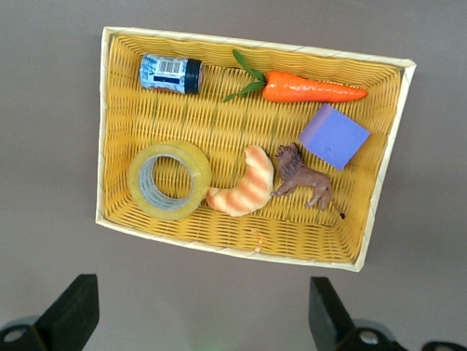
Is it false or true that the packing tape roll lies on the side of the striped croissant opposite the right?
true

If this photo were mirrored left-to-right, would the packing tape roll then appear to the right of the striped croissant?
yes

